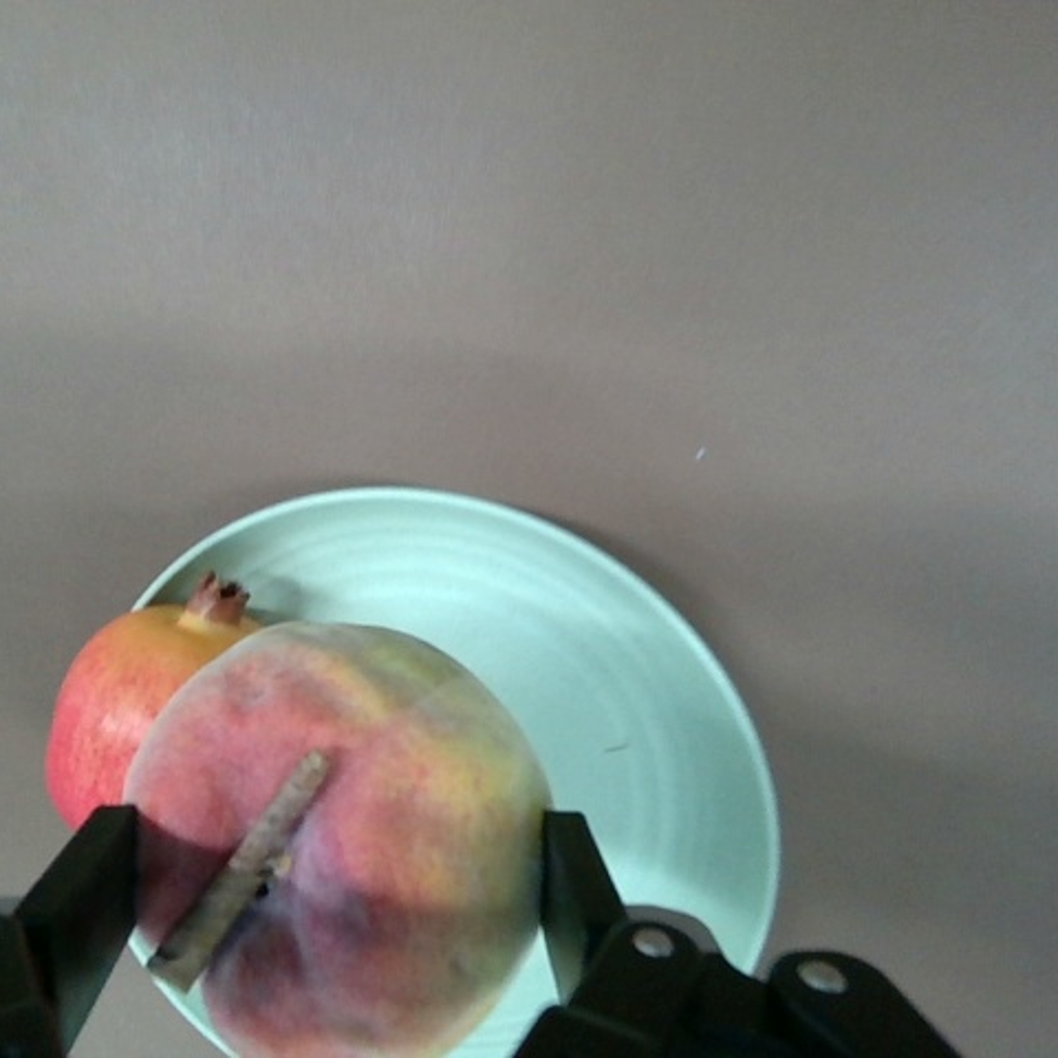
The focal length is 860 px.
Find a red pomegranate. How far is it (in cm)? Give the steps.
Location: (109, 706)
Edge pixels: (49, 790), (187, 616)
Span in the image = √((187 − 49)² + (790 − 616)²) = 222 px
Real span ≈ 6.4 cm
Distance from the camera = focal length × real span ÷ span in the image = 860 × 6.4 ÷ 222 = 24.8 cm
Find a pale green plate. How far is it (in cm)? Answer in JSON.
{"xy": [618, 684], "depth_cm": 26.7}
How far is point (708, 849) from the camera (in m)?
0.27
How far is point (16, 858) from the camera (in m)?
0.34
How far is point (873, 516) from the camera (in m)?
0.25
